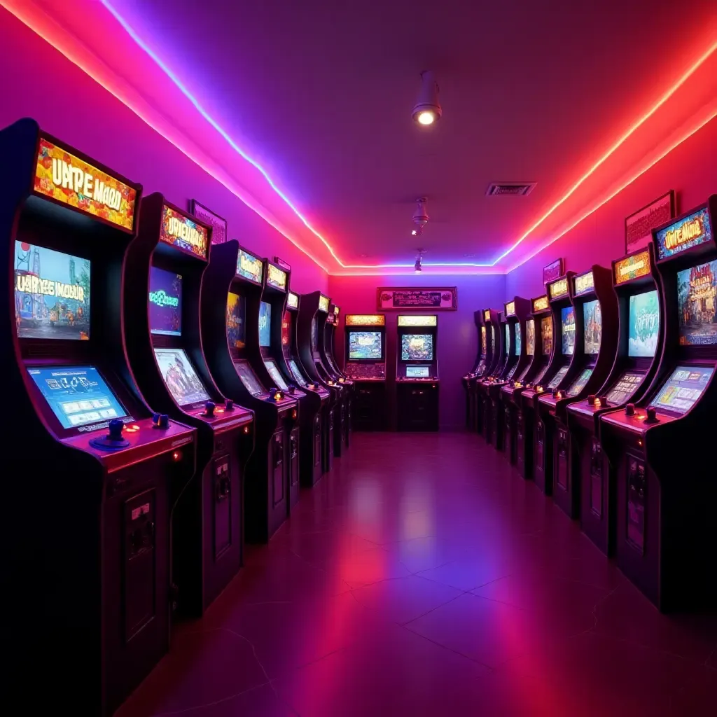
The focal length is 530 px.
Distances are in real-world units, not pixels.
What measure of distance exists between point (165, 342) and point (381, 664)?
188cm

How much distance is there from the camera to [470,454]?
7059mm

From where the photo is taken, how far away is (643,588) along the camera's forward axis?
2.82 metres

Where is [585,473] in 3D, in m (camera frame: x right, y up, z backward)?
(1.62, -0.82, -3.78)

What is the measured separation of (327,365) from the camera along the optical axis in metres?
7.68

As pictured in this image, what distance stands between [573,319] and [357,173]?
2.49 m

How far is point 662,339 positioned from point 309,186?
3646mm

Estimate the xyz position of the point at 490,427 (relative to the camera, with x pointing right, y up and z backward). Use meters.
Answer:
(1.99, -1.04, -7.98)

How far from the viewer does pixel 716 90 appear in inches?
132

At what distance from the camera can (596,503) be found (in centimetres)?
358

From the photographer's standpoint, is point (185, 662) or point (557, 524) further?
point (557, 524)

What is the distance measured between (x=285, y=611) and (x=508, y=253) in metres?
7.61

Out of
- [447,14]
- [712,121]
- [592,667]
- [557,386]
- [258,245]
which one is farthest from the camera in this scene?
[258,245]

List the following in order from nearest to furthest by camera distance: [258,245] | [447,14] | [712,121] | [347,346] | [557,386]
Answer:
[447,14] < [712,121] < [557,386] < [258,245] < [347,346]

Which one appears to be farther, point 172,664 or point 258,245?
point 258,245

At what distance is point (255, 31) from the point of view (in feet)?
9.36

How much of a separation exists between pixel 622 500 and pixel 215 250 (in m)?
3.01

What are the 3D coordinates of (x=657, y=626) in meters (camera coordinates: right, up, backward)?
(1.40, -1.25, -2.47)

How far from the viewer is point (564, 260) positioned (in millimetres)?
6680

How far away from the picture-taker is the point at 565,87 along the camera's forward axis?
11.3 ft

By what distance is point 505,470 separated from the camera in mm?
6094

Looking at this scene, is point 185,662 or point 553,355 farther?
point 553,355

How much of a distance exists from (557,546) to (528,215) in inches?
171
